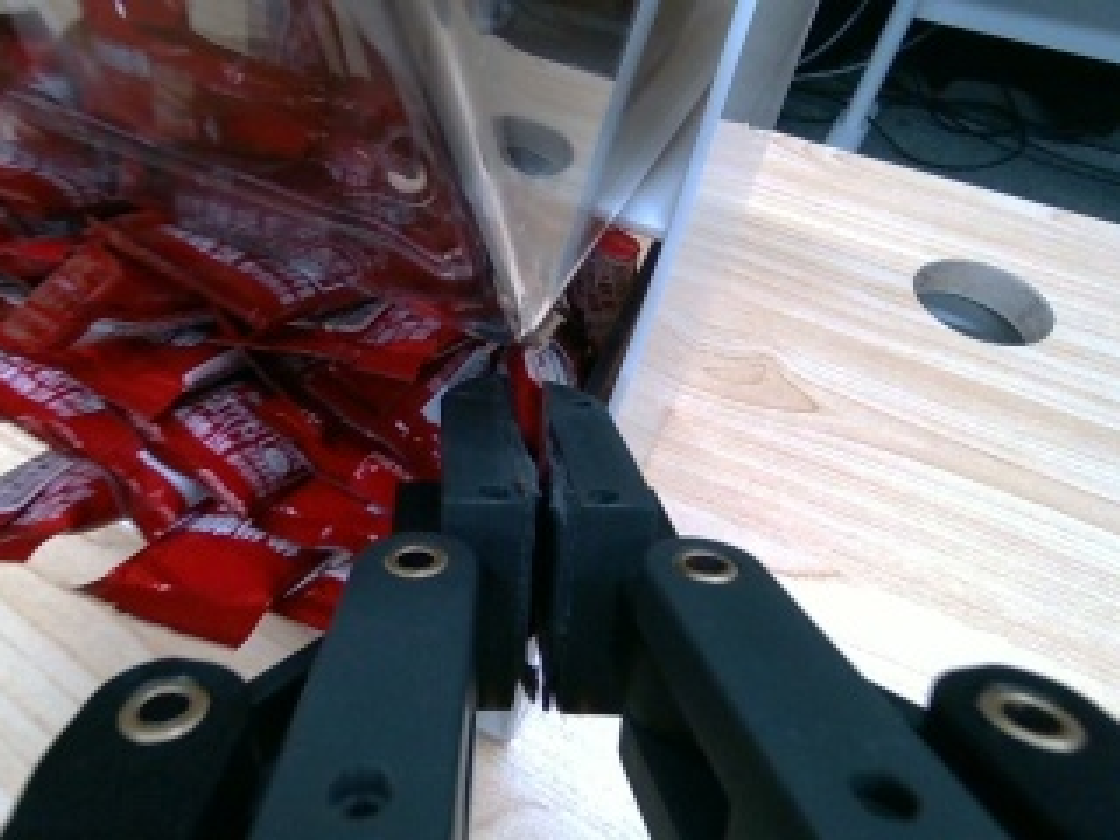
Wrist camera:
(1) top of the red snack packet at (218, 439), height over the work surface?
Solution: It reaches 10.2 cm.
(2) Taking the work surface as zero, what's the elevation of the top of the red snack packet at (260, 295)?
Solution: Its top is 13.3 cm up.
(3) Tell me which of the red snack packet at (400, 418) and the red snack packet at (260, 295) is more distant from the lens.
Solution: The red snack packet at (400, 418) is more distant.
